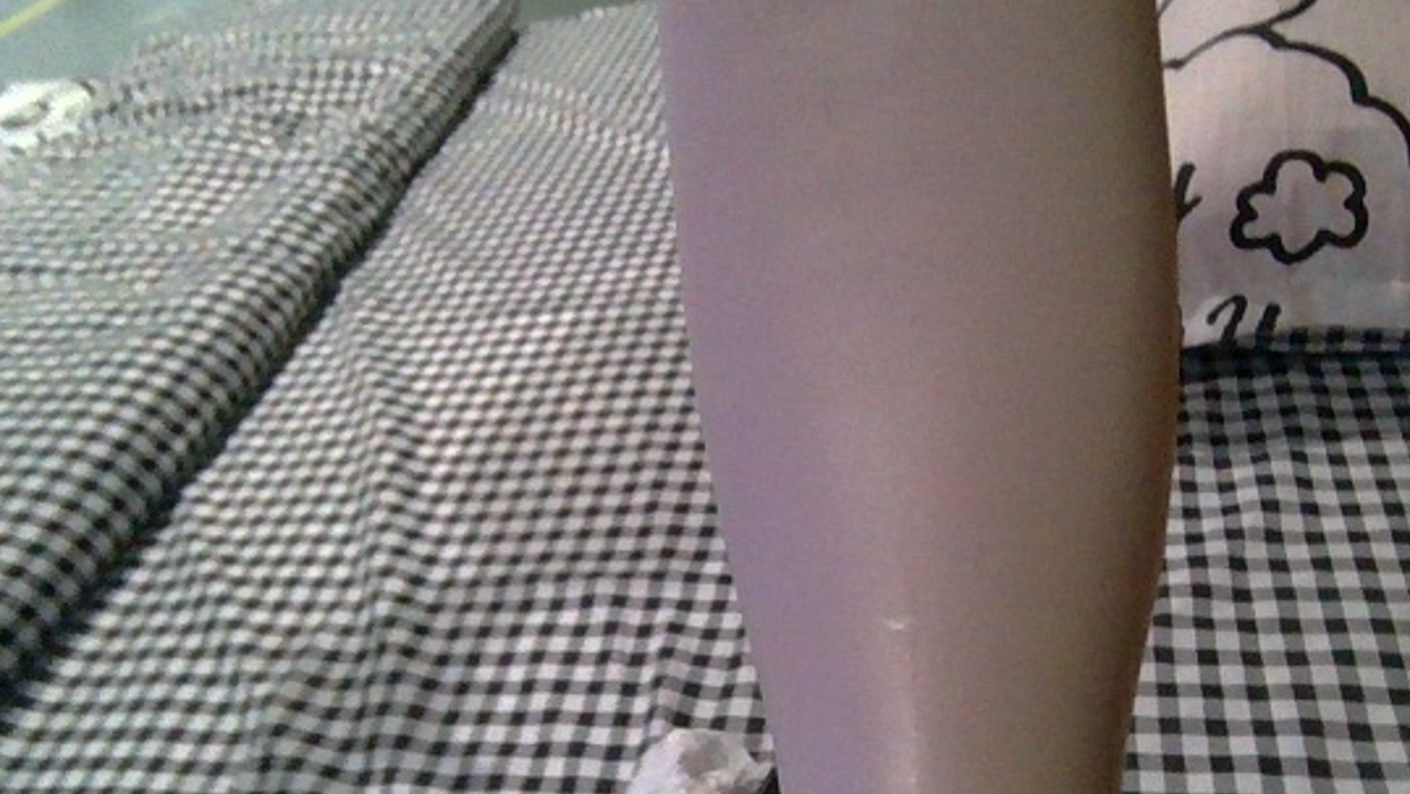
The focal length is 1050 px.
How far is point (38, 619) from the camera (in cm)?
69.0
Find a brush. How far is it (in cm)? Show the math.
Position in the image: (905, 420)
Endpoints: (728, 536), (1167, 500)
Span in the image = √((1167 - 728)² + (536 - 500)²) = 440 px
Physical span ≈ 3.3 cm
Depth = focal length × physical span / span in the image = 1050 × 3.3 / 440 = 7.9 cm
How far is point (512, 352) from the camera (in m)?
0.858
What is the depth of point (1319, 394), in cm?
63.5
